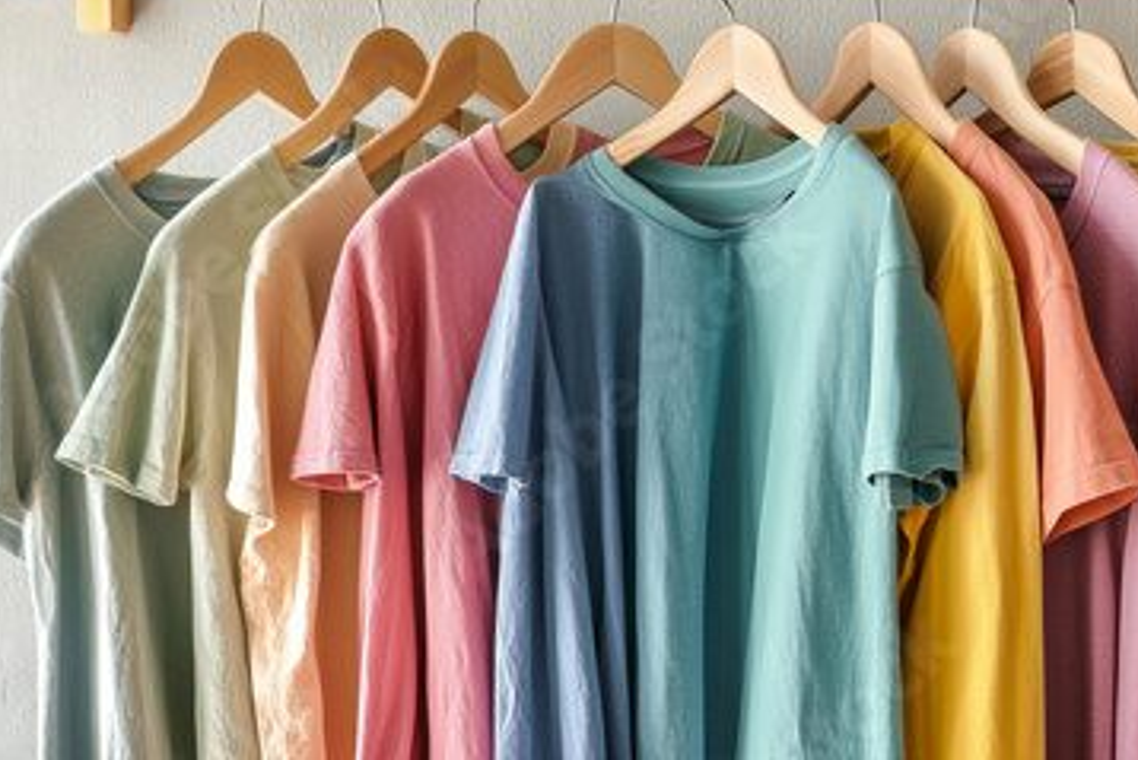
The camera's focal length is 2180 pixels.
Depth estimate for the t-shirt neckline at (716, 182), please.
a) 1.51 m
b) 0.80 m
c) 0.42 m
a)
